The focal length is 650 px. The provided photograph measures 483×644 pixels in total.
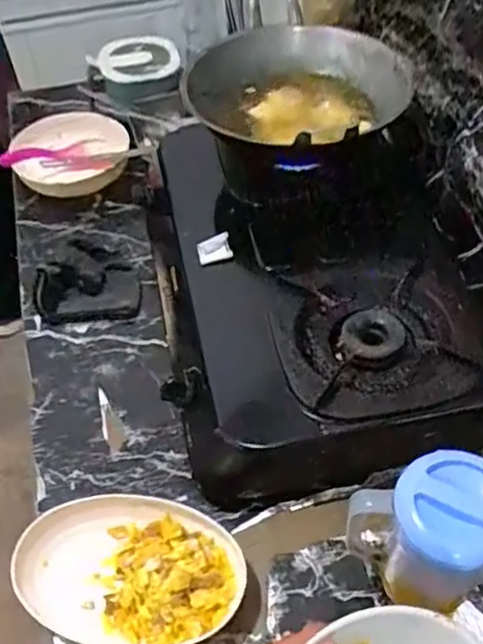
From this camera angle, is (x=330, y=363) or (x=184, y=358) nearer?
(x=330, y=363)

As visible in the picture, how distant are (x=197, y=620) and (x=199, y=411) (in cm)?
23.5

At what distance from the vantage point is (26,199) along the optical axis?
3.803 ft

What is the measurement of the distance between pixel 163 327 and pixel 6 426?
1212 mm

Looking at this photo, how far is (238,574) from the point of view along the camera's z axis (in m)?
0.639

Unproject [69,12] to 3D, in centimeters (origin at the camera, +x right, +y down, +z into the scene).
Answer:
(-38.1, -67.4, 161.5)

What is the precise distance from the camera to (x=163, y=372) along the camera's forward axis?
86.3 cm

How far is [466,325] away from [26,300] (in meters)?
0.609

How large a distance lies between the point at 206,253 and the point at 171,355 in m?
0.138

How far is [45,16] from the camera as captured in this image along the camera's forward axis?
1.621m

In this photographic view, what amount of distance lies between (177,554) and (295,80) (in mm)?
689

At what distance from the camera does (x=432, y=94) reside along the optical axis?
2.968 ft

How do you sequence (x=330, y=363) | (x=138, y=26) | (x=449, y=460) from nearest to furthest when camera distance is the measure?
(x=449, y=460)
(x=330, y=363)
(x=138, y=26)

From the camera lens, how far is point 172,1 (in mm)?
1643

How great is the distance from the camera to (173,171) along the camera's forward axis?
3.515ft

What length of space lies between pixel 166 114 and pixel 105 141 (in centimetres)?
14.2

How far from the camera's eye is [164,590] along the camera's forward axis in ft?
2.046

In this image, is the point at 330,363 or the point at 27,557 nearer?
the point at 27,557

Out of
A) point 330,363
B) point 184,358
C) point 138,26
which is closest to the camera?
point 330,363

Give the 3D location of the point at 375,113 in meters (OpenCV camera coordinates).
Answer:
(0.183, -0.275, 0.936)

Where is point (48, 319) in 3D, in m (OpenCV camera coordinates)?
(-0.273, 0.001, 0.956)

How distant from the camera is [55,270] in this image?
97.7 cm

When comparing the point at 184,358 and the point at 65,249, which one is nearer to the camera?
the point at 184,358
